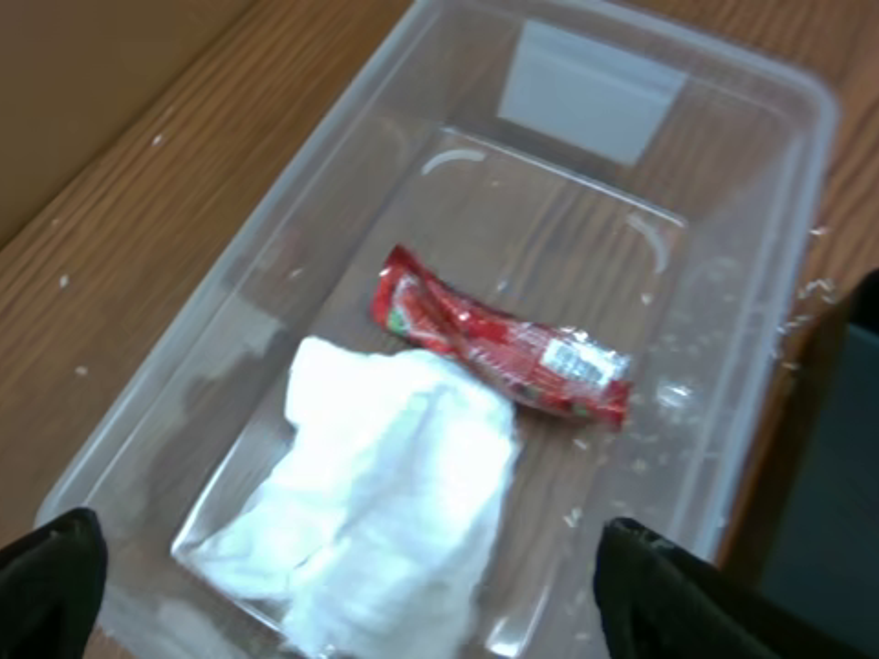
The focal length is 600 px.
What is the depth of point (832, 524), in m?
0.271
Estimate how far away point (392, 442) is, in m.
0.277
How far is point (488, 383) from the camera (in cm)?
28.6
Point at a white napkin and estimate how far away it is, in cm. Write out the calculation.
Position in the image: (358, 540)
Endpoints: (284, 458), (486, 565)
Span in the image = √((486 − 284)² + (565 − 458)²) = 229 px
Real span ≈ 10.1 cm
Depth = focal length × real span / span in the image = 600 × 10.1 / 229 = 26.5 cm
